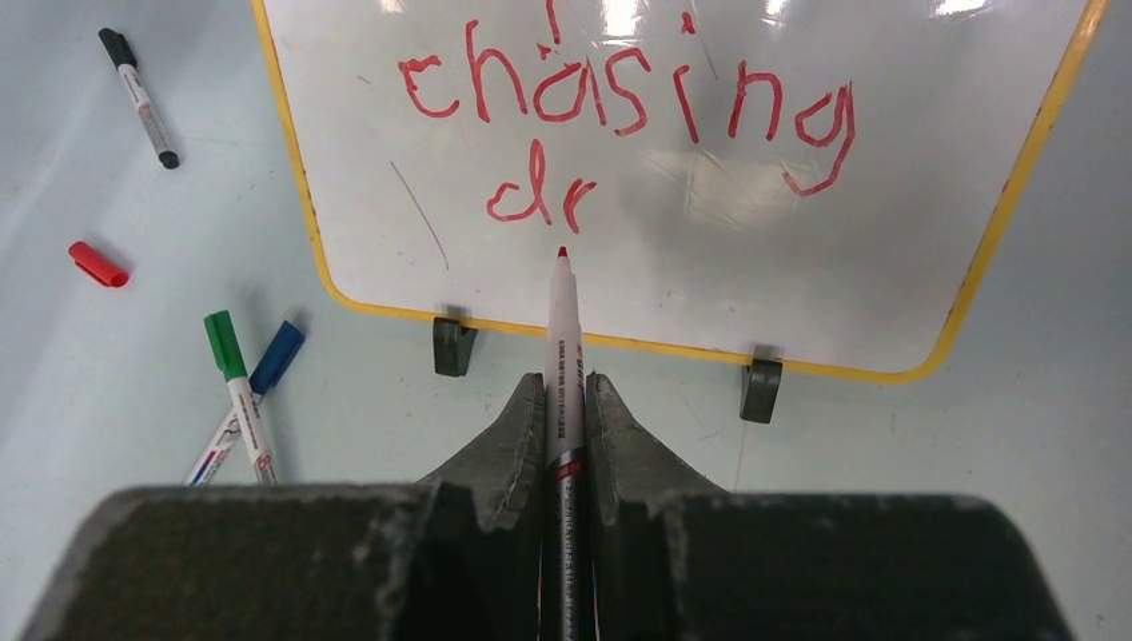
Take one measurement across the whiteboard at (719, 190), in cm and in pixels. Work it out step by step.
Physical size ≈ 30.3 cm
Edge pixels: (301, 190), (1020, 190)
Apparent size = 1020 - 301 = 719 px
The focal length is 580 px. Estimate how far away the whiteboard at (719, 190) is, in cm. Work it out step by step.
Distance = focal length · physical size / apparent size = 580 · 30.3 / 719 = 24.4 cm
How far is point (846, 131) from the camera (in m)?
0.21
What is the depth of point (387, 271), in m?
0.29
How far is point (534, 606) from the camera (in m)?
0.09
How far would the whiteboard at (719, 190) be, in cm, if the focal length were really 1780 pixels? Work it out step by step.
Distance = focal length · physical size / apparent size = 1780 · 30.3 / 719 = 75.0 cm
